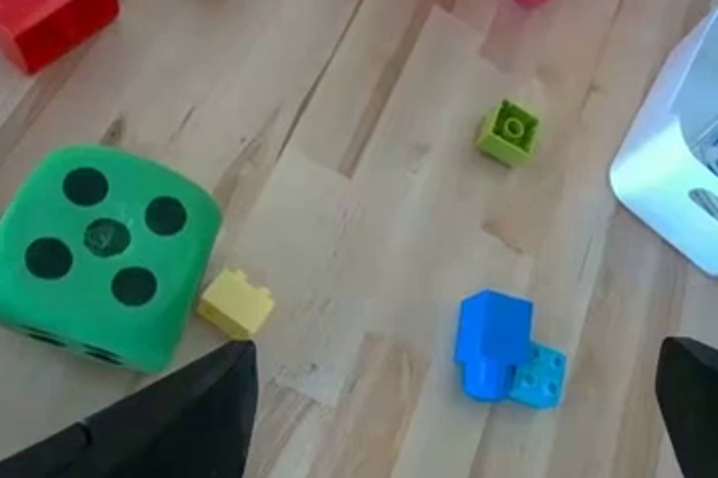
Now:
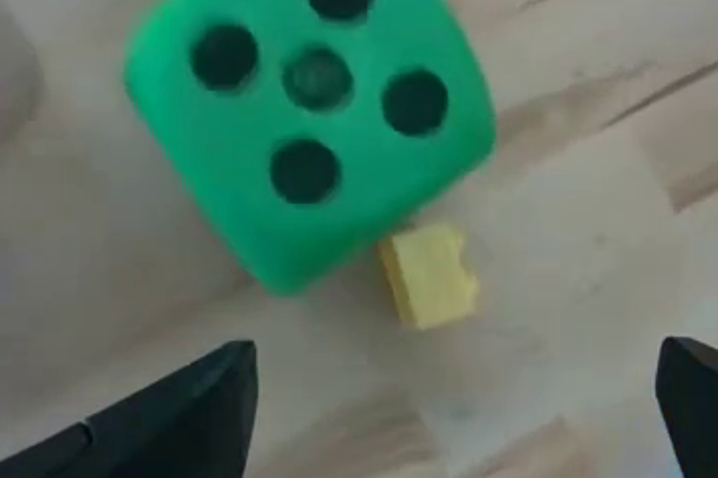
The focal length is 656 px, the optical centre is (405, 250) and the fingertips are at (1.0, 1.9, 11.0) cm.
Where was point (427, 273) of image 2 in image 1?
[235, 302]
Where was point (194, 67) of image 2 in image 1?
[36, 272]
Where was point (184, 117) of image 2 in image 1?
[49, 300]
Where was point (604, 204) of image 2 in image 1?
[308, 201]
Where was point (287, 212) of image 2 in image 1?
[140, 311]
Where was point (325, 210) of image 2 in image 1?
[158, 299]
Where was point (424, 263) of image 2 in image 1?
[229, 297]
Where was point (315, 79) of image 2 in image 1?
[105, 237]
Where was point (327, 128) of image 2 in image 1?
[129, 256]
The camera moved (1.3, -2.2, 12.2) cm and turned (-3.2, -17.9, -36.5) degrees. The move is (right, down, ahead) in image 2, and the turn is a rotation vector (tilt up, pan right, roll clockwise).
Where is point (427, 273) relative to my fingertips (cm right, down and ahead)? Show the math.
Match in image 1: (235, 302)
Lens distortion: small
With the camera's turn undone = (235, 302) rotated by (3.2, 17.9, 36.5) degrees = (444, 221)
Parallax in y = 221 - 273 = -52 px
Pixels from centre = 221 - 250 = -29 px
Depth = (focal length · move down - pixels from centre · move ahead) / parallax = (656 · (-2.2) - (-29) · 12.2) / (-52) = (-1443.2 - (-353.8)) / (-52) = -1089.4 / (-52) = 21.0 cm
Right of the camera = (x - centre x) · depth / focal length = (427 - 405) · 21.0 / 656 = 0.7 cm
Down from the camera = (y - centre y) · depth / focal length = (273 - 250) · 21.0 / 656 = 0.7 cm
Offset = (right, down, depth) - fingertips = (0.7, 0.7, 21.0) - (1.0, 1.9, 11.0) = (-0.3, -1.2, 10.0) cm
Would the fingertips close on that exact spot? no
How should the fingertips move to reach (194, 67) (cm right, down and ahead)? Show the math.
Match in image 1: (36, 272)
Lens distortion: small
With the camera's turn undone = (36, 272) rotated by (3.2, 17.9, 36.5) degrees = (321, 95)
Parallax in x = 321 - 194 = 127 px
Pixels from centre = 321 - 405 = -84 px
Depth = (focal length · move right - pixels from centre · move ahead) / parallax = (656 · 1.3 - (-84) · 12.2) / 127 = (852.8 - (-1024.8)) / 127 = 1877.6 / 127 = 14.8 cm
Right of the camera = (x - centre x) · depth / focal length = (194 - 405) · 14.8 / 656 = -4.8 cm
Down from the camera = (y - centre y) · depth / focal length = (67 - 250) · 14.8 / 656 = -4.1 cm
Offset = (right, down, depth) - fingertips = (-4.8, -4.1, 14.8) - (1.0, 1.9, 11.0) = (-5.8, -6.0, 3.8) cm
Would the fingertips close on that exact spot? no
